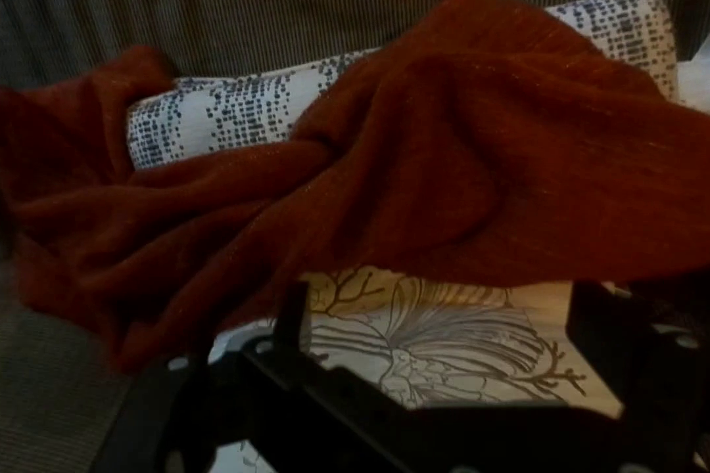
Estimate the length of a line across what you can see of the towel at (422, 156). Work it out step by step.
Actual span ≈ 72.7 cm
Edge pixels: (17, 229), (687, 109)
Span in pixels = √((687 − 17)² + (229 − 109)²) = 681 px
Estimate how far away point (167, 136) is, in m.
0.509
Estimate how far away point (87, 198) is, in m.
0.520
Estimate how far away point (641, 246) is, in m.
0.428
